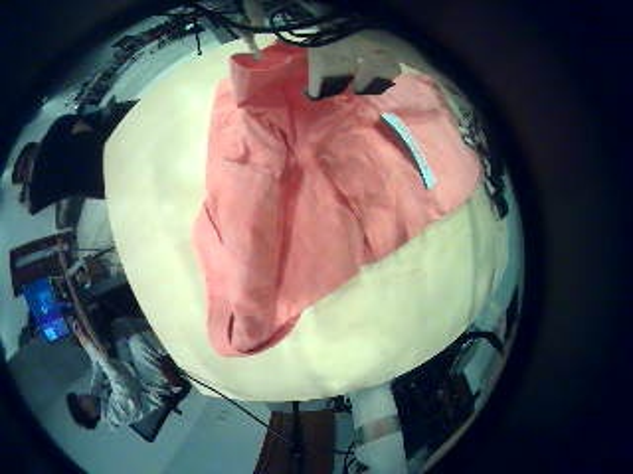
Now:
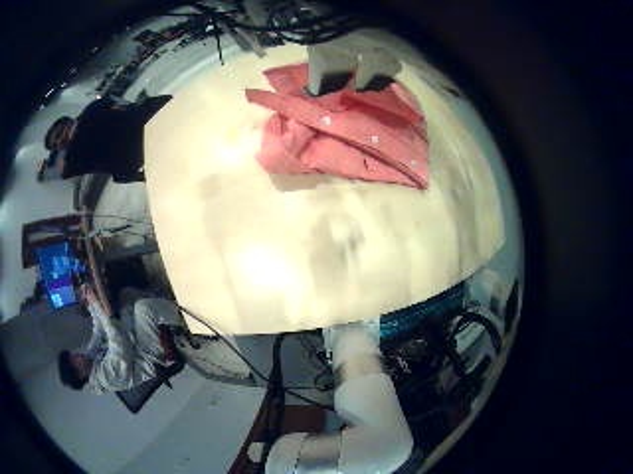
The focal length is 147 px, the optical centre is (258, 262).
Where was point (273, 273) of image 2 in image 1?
[296, 362]
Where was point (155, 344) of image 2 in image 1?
[158, 376]
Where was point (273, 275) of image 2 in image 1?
[296, 364]
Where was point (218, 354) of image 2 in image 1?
hidden
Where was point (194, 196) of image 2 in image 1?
[175, 266]
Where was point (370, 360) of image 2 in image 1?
[386, 422]
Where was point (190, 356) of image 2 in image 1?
hidden
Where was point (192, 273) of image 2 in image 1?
[192, 351]
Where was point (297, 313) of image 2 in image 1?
[320, 388]
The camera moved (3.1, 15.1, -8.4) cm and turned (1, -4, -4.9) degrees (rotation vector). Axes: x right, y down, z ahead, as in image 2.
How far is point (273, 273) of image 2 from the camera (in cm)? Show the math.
In image 1: (296, 362)
Lens distortion: too large to triangulate
Estimated depth ≈ 28.3 cm
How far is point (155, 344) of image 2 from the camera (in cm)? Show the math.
In image 1: (158, 376)
Lens distortion: too large to triangulate
Estimated depth ≈ 84.1 cm
